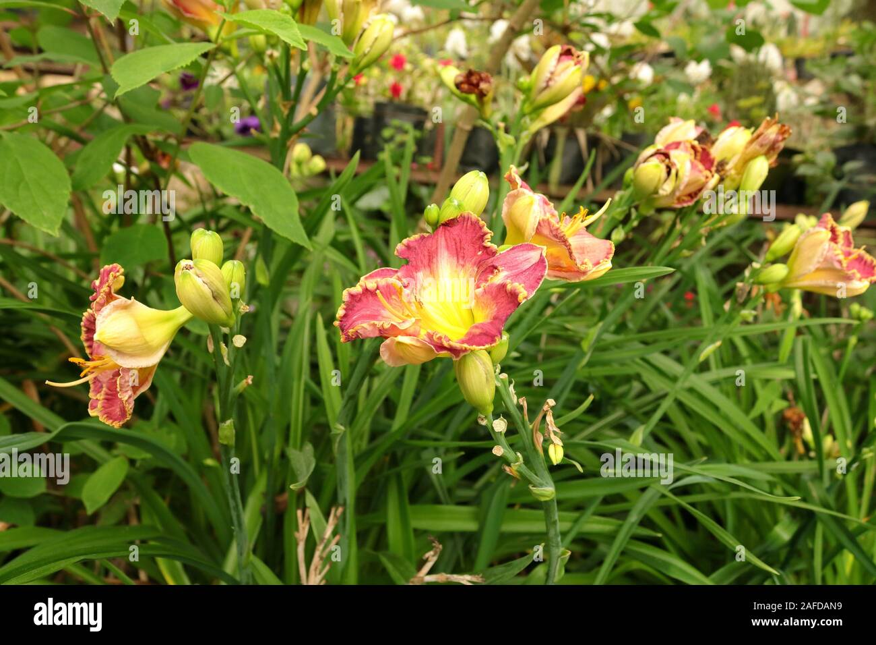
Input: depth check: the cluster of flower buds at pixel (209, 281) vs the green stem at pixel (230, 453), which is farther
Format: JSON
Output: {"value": "green stem"}
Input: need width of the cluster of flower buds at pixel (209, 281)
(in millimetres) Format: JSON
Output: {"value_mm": 39}
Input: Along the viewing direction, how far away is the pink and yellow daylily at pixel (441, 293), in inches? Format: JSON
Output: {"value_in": 20.7}
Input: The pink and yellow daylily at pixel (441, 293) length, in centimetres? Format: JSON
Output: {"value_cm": 11.9}
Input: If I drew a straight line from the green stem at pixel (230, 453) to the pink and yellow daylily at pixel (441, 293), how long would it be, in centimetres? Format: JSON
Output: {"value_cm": 18.5}
